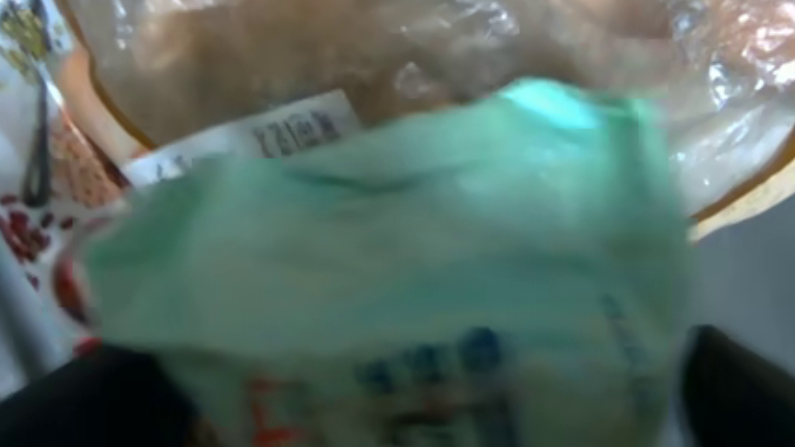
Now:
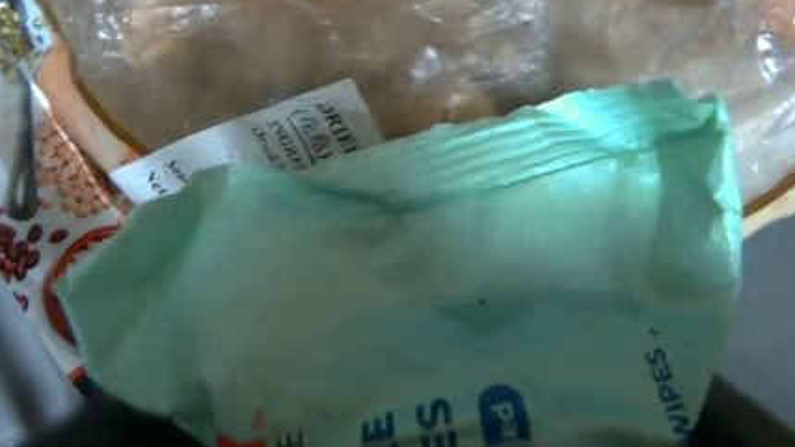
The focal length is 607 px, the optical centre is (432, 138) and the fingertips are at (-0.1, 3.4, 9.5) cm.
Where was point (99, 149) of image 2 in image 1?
[112, 146]
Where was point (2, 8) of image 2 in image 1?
[26, 14]
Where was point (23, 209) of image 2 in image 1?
[37, 198]
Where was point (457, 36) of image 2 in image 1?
[438, 57]
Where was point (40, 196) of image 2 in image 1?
[52, 186]
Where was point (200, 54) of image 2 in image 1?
[206, 63]
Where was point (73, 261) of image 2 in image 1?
[81, 246]
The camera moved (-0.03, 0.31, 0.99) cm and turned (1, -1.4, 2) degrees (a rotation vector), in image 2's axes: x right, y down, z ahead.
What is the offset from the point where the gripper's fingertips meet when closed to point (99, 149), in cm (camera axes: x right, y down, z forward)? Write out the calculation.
In image 1: (112, 146)
Lens distortion: small
With the camera's turn undone = (112, 146) rotated by (-1, 1.4, -2) degrees = (131, 167)
Parallax in x = 131 - 99 = 32 px
Pixels from centre = 131 - 432 = -301 px
Depth = (focal length · move right - pixels from centre · move ahead) / parallax = (607 · (-0.03) - (-301) · 0.99) / 32 = (-18.21 - (-297.99)) / 32 = 279.78 / 32 = 8.7 cm
Right of the camera = (x - centre x) · depth / focal length = (99 - 432) · 8.7 / 607 = -4.8 cm
Down from the camera = (y - centre y) · depth / focal length = (149 - 138) · 8.7 / 607 = 0.2 cm
From the fingertips = (right, down, depth) - fingertips = (-4.8, 0.2, 8.7) - (-0.1, 3.4, 9.5) = (-4.7, -3.2, -0.8) cm
Between the fingers? no
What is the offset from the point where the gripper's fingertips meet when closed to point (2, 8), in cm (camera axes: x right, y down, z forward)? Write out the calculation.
In image 1: (26, 14)
Lens distortion: small
With the camera's turn undone = (26, 14) rotated by (-1, 1.4, -2) degrees = (45, 41)
Parallax in x = 45 - 2 = 43 px
Pixels from centre = 45 - 432 = -387 px
Depth = (focal length · move right - pixels from centre · move ahead) / parallax = (607 · (-0.03) - (-387) · 0.99) / 43 = (-18.21 - (-383.13)) / 43 = 364.92 / 43 = 8.5 cm
Right of the camera = (x - centre x) · depth / focal length = (2 - 432) · 8.5 / 607 = -6.0 cm
Down from the camera = (y - centre y) · depth / focal length = (8 - 138) · 8.5 / 607 = -1.8 cm
From the fingertips = (right, down, depth) - fingertips = (-6.0, -1.8, 8.5) - (-0.1, 3.4, 9.5) = (-5.9, -5.2, -1.0) cm
Between the fingers? no
